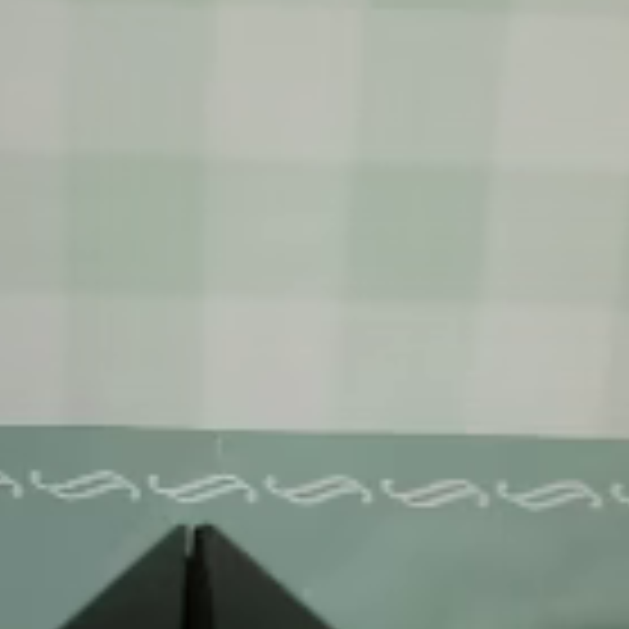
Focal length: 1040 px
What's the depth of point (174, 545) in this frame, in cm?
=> 18.0
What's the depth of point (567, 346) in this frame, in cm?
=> 34.1
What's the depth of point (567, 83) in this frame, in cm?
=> 31.8
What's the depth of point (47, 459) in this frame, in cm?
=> 32.6
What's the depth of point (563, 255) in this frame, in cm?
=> 33.3
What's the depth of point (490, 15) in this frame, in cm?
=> 30.9
